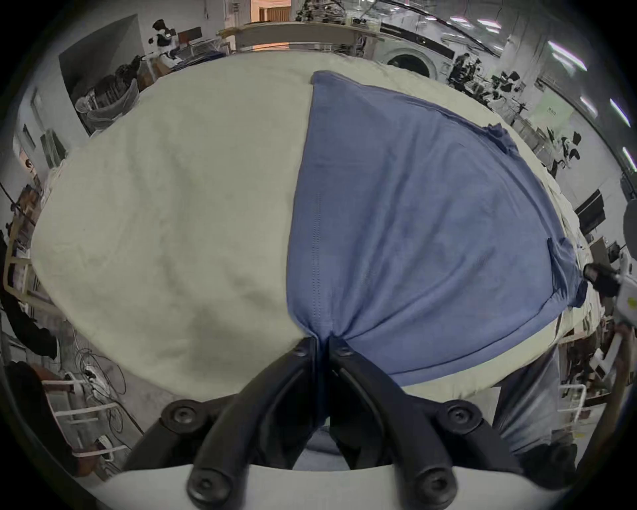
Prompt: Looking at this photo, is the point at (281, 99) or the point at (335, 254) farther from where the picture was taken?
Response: point at (281, 99)

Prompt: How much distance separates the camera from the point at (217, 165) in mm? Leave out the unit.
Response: 157

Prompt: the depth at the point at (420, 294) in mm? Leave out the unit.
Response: 146

